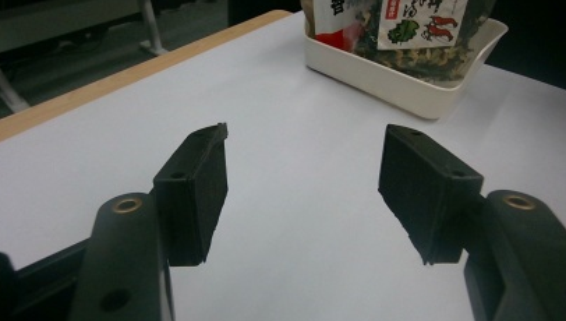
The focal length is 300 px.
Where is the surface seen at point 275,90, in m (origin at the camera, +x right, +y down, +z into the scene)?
(-0.011, -0.097, 0.419)

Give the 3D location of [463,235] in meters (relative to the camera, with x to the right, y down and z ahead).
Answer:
(0.049, 0.020, 0.080)

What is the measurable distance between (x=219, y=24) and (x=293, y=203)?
2226 millimetres

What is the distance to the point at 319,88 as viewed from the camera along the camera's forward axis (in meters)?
0.428

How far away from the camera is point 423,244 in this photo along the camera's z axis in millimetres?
88

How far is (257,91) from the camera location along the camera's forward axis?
0.415 metres

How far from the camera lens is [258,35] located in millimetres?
547

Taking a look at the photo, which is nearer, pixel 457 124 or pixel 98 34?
pixel 457 124

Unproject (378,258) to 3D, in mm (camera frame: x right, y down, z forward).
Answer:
(78, 80, 245)

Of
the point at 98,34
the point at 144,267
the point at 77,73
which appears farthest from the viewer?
the point at 98,34

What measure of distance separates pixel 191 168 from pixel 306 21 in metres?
0.392

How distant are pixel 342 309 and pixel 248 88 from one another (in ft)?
0.995

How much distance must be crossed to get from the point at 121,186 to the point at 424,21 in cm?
38.1

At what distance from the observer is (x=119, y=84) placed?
0.425m

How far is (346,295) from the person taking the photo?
0.223 meters

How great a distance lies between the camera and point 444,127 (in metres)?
0.377

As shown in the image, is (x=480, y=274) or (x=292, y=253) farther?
(x=292, y=253)

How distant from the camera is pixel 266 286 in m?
0.224

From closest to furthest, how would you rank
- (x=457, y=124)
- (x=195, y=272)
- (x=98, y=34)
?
(x=195, y=272)
(x=457, y=124)
(x=98, y=34)

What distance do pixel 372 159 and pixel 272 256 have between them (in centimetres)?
15.7

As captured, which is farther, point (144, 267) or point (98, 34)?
point (98, 34)

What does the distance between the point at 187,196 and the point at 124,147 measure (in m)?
0.288

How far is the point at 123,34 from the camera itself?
200.9cm
